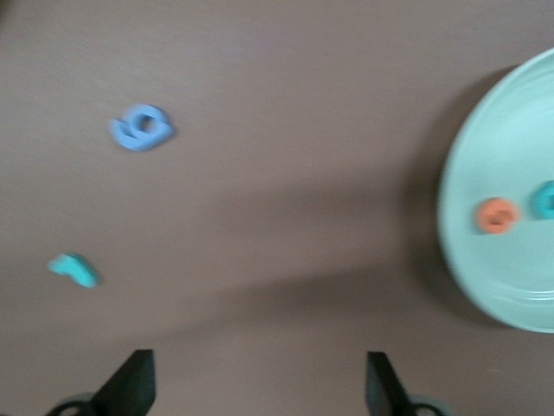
What planar move lines the claw up with the round pale mint-green plate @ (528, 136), no forward motion, in cm? -> right by 17.8, up by 10.9
How far does the arm still need to advance before the fingertips are even with the round pale mint-green plate, in cm? -> 10.4
